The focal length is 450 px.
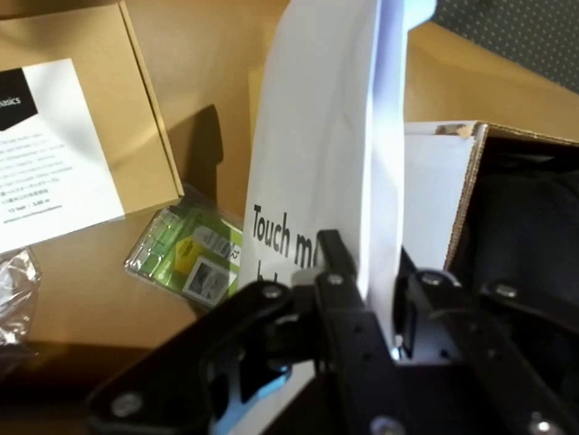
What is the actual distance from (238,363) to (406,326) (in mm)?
59

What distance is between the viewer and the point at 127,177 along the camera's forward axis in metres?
0.369

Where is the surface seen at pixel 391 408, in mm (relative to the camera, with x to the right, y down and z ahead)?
(16, 31, 73)

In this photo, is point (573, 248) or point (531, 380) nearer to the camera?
point (531, 380)

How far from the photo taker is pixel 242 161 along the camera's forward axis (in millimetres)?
471

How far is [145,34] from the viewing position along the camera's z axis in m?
0.425

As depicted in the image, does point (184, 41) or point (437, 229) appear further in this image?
point (184, 41)

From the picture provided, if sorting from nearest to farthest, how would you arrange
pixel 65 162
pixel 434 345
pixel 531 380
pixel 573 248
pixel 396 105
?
pixel 531 380 < pixel 434 345 < pixel 396 105 < pixel 573 248 < pixel 65 162

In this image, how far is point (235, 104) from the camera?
465 mm

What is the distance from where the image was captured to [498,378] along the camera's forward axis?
3.28 inches

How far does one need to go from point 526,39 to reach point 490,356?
4.587 feet

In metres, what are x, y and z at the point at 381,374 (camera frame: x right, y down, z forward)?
(0.017, 0.029, 0.083)

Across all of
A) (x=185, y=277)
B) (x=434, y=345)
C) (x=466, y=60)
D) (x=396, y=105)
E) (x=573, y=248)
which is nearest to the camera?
(x=434, y=345)

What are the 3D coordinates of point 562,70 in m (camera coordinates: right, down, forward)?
(0.777, -0.420, 1.310)

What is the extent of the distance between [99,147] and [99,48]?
7.6cm

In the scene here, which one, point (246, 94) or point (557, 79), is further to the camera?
point (557, 79)

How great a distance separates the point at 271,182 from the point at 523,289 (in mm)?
131

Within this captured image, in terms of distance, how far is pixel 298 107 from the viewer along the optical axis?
0.201 m

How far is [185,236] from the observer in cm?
43.0

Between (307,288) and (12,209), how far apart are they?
1.012 ft

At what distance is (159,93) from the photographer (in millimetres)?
433

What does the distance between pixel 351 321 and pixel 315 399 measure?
2.0cm

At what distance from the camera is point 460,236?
0.844ft
